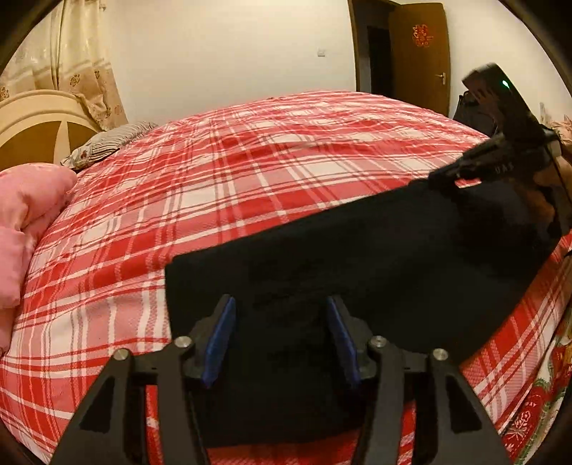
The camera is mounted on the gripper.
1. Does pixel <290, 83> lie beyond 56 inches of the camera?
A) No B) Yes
B
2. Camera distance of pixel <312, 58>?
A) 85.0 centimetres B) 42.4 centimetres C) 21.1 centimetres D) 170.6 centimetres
D
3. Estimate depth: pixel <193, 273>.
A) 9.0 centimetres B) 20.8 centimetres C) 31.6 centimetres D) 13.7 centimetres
D
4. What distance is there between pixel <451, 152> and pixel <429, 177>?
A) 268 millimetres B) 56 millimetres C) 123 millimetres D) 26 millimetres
A
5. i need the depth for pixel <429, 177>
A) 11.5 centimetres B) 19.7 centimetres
B
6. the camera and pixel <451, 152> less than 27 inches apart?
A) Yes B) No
A
